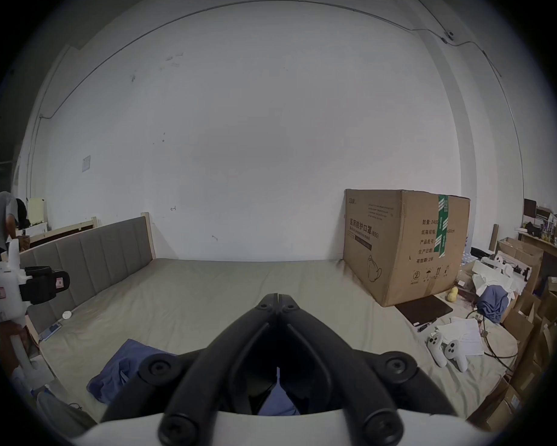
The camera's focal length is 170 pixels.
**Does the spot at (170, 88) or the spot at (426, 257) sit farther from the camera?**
the spot at (170, 88)

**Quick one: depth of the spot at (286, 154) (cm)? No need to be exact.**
around 108 centimetres

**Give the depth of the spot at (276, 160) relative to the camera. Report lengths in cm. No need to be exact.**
around 109 centimetres

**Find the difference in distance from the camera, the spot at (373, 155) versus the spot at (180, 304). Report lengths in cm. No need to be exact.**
around 42 centimetres

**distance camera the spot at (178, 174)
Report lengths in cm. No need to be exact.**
around 111 centimetres

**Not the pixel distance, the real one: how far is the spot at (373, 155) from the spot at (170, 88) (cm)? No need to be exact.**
around 173 centimetres

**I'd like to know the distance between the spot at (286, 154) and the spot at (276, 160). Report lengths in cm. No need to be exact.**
around 8 centimetres

